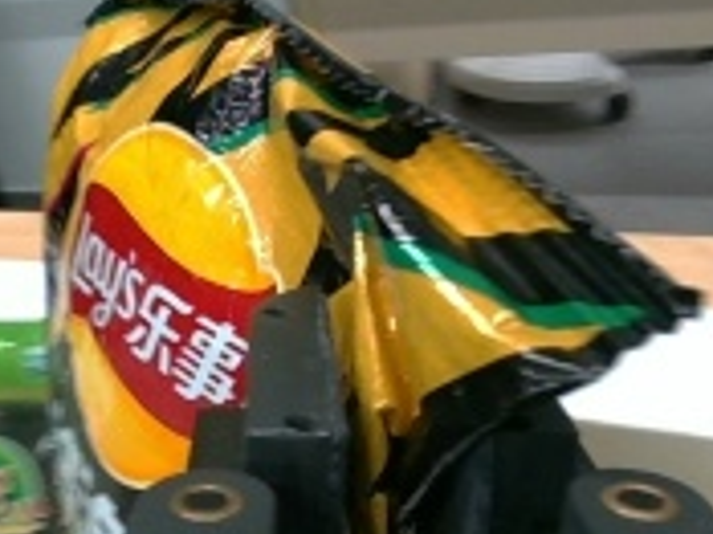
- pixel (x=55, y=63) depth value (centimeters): 162.1
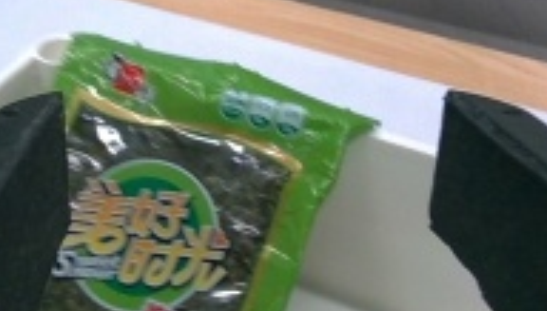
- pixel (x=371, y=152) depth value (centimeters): 21.1
